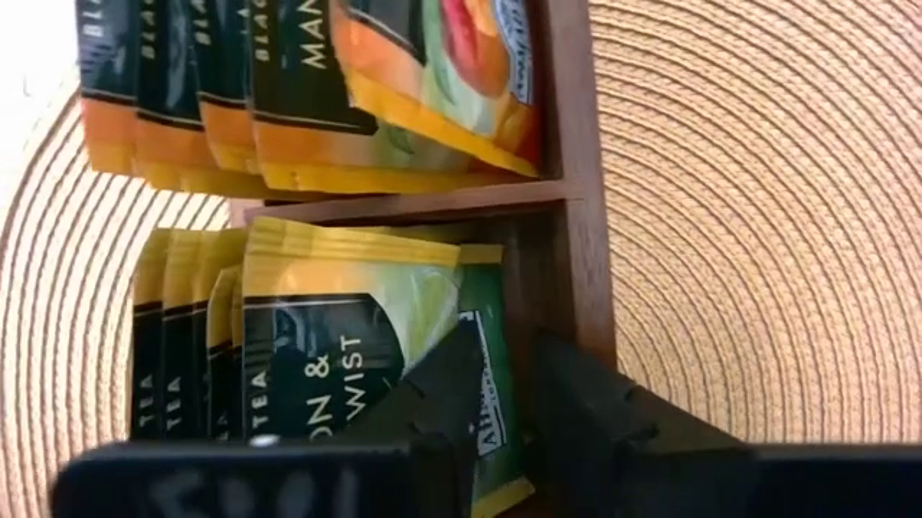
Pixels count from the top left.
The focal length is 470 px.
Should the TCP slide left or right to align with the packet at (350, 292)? Left for the packet at (350, 292).
